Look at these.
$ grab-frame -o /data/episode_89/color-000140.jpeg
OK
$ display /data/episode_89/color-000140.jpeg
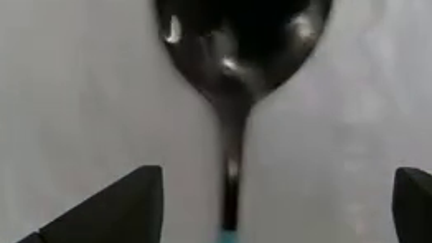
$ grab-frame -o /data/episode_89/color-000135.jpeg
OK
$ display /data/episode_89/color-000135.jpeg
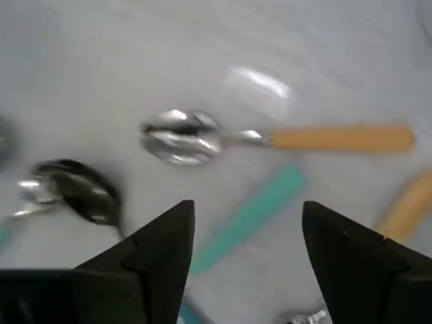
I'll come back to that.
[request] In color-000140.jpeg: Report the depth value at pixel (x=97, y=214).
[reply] 8.2 cm.
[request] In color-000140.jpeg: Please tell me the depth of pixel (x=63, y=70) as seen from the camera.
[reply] 13.6 cm.
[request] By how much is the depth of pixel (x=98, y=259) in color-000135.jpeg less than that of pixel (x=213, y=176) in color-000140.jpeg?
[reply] 7.8 cm.
